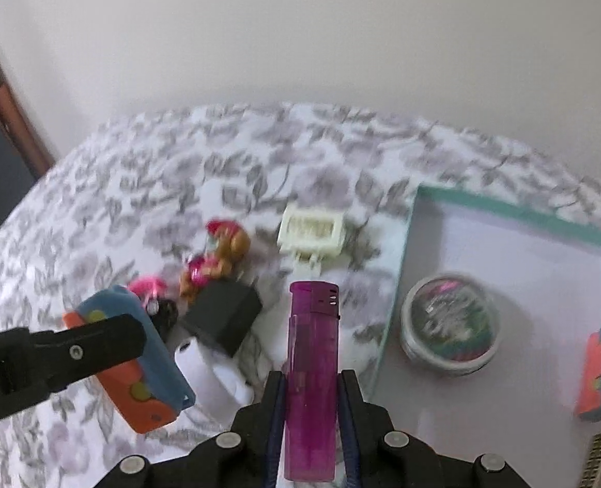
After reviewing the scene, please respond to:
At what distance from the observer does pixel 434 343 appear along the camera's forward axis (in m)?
0.17

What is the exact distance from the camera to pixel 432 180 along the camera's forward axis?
312mm

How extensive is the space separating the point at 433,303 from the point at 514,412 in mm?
98

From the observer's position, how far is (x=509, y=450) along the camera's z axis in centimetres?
13.8

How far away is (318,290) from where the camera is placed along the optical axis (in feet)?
0.42

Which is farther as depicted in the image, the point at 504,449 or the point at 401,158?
the point at 401,158

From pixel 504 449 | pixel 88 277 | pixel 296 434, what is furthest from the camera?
pixel 88 277

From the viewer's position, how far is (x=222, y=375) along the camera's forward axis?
0.20 metres

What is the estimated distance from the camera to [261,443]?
72mm

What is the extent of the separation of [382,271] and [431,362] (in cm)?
10.0

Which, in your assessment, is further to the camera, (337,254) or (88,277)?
(88,277)

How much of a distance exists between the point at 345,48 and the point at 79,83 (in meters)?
0.79

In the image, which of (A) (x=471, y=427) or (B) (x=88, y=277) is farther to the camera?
(B) (x=88, y=277)

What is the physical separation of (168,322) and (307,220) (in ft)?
0.46

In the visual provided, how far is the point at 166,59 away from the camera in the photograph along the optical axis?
54.0 centimetres

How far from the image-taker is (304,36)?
0.41 meters

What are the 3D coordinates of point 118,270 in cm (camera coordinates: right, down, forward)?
(-19.9, 2.2, 30.6)

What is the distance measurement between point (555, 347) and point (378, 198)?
0.21 meters

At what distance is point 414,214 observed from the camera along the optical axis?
10.86 inches

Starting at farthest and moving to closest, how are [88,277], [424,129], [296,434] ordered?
[424,129]
[88,277]
[296,434]

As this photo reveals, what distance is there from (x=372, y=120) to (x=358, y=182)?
142mm

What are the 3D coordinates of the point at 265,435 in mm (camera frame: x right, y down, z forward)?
(-10, 52, 76)

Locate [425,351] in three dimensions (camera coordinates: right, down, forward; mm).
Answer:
(72, 60, 165)
